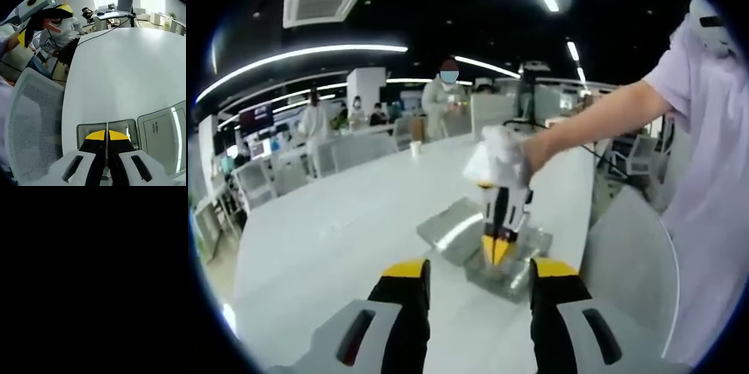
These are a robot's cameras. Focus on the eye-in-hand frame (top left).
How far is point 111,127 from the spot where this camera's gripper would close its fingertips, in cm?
1.5

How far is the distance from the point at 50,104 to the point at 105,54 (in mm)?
278

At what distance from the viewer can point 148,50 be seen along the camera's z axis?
25.8 centimetres

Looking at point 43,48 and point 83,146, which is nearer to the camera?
point 83,146

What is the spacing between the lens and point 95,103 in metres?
0.216

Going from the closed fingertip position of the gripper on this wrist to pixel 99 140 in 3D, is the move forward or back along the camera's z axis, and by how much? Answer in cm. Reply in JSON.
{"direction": "back", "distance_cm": 4.7}

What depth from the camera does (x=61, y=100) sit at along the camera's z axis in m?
0.272

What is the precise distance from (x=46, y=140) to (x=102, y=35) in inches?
23.02

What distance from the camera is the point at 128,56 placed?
26.9 centimetres

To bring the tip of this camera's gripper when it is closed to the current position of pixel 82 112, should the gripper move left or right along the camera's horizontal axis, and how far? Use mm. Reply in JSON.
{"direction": "left", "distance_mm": 56}

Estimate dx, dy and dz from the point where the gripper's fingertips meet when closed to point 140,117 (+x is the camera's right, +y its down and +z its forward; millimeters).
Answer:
(59, -11, 6)

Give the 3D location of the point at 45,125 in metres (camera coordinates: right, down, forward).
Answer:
(-0.151, 0.100, 0.211)

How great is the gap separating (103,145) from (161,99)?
19.9 cm

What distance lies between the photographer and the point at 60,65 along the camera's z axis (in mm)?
1708

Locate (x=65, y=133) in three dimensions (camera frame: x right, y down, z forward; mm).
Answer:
(-80, 113, 201)

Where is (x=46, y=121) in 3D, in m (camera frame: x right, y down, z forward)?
(-0.150, 0.088, 0.216)

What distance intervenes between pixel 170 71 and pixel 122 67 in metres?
0.186

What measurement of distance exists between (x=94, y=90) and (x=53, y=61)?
2102mm

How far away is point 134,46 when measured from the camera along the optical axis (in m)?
0.291

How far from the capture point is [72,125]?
206 millimetres

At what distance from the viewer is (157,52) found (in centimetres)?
24.1

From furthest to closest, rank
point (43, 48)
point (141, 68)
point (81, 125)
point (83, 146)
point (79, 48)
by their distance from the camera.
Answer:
point (43, 48) > point (79, 48) > point (141, 68) > point (81, 125) > point (83, 146)

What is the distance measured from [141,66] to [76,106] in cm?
24.2

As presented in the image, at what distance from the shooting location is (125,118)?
172mm

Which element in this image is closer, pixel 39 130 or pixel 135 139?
pixel 135 139

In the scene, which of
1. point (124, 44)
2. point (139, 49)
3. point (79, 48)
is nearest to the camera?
point (139, 49)
